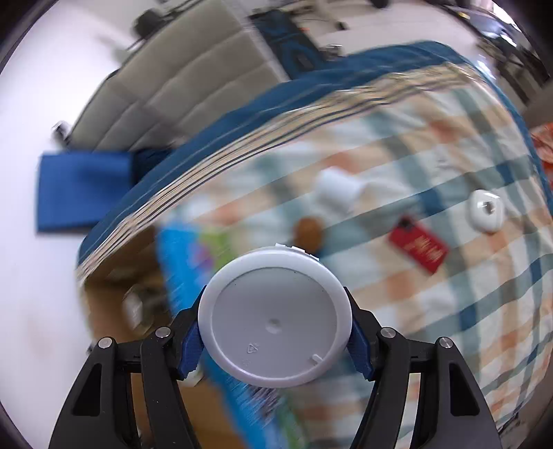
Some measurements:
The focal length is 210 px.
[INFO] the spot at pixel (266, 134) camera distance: 23.5 centimetres
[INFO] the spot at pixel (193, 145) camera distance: 27.8 centimetres
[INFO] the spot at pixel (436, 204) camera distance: 17.0 centimetres
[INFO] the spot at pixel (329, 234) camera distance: 20.9 centimetres
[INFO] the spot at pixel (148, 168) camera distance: 69.5 centimetres
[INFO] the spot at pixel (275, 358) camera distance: 8.0 centimetres
